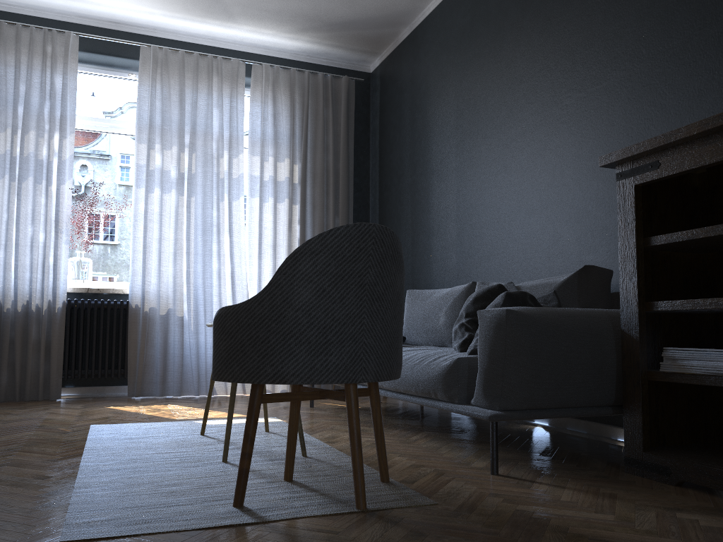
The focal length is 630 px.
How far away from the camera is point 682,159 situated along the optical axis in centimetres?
208

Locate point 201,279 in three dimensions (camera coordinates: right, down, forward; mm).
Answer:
(-1278, -9, 5003)

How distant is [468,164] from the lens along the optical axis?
13.7 feet

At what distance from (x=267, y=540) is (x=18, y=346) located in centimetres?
371

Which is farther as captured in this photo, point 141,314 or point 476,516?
point 141,314

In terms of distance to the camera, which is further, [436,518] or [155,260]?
[155,260]

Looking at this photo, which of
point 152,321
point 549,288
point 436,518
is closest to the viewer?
point 436,518

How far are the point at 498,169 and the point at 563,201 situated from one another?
663 mm

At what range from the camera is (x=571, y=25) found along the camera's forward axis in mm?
3262

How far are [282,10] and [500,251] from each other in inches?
104

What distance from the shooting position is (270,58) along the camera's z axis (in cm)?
554

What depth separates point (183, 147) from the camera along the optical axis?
4.99 meters

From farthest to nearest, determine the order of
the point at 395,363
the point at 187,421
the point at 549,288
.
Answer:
the point at 187,421 > the point at 549,288 > the point at 395,363

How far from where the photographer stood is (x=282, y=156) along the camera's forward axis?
530cm

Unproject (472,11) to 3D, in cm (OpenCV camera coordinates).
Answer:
(75, -181, 420)

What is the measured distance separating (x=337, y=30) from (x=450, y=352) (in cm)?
344

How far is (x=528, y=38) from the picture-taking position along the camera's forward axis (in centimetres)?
361

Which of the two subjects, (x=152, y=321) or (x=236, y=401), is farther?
(x=152, y=321)

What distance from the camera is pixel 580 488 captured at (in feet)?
6.64

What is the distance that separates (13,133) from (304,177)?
2.20 metres

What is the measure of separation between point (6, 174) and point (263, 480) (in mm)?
3654

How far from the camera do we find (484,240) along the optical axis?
397cm

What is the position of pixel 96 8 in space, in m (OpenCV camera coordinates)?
(-2.05, -2.12, 4.85)
